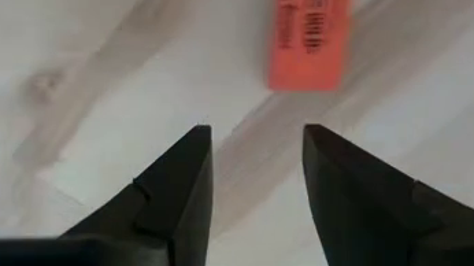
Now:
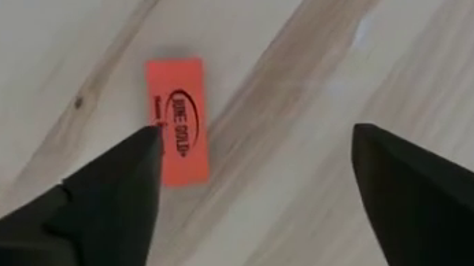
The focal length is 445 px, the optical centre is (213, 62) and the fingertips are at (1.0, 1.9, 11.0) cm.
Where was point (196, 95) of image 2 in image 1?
out of view
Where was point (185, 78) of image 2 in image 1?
out of view
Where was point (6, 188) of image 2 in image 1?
[81, 65]
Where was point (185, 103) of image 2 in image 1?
out of view
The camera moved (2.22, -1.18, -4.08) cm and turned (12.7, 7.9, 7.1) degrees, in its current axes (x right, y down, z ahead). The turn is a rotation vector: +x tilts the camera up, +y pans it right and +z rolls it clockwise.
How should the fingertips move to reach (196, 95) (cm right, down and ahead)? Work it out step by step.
In image 1: out of view, so can't triangulate
Depth ≈ 16.0 cm
Right of the camera = (x - centre x) × depth / focal length = (196 - 213) × 16.0 / 445 = -0.6 cm
Down from the camera = (y - centre y) × depth / focal length = (95 - 62) × 16.0 / 445 = 1.2 cm
Offset = (right, down, depth) - fingertips = (-0.6, 1.2, 16.0) - (1.0, 1.9, 11.0) = (-1.6, -0.7, 5.0) cm
Would the fingertips close on that exact spot? no
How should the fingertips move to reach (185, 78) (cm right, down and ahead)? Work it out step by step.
In image 1: out of view, so can't triangulate
Depth ≈ 15.9 cm
Right of the camera = (x - centre x) × depth / focal length = (185 - 213) × 15.9 / 445 = -1.0 cm
Down from the camera = (y - centre y) × depth / focal length = (78 - 62) × 15.9 / 445 = 0.6 cm
Offset = (right, down, depth) - fingertips = (-1.0, 0.6, 15.9) - (1.0, 1.9, 11.0) = (-2.0, -1.3, 4.9) cm
Would the fingertips close on that exact spot? no
